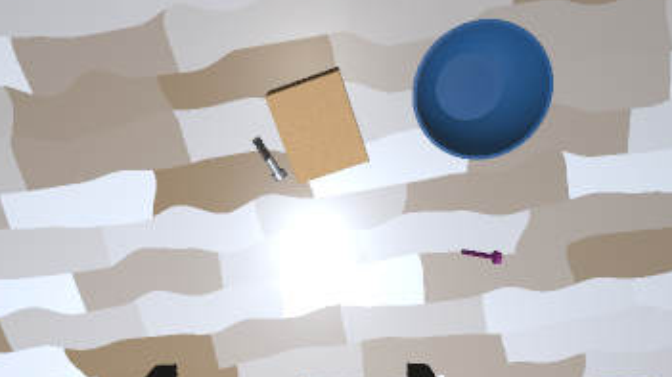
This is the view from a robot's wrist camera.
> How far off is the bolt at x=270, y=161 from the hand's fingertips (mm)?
281mm
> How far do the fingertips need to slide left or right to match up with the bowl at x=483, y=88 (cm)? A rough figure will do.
14cm right
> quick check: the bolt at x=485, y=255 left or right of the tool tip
right
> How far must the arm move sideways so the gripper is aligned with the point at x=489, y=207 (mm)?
159mm right
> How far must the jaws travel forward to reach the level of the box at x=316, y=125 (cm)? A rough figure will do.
25cm
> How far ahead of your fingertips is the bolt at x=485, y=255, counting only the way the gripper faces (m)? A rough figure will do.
0.28m
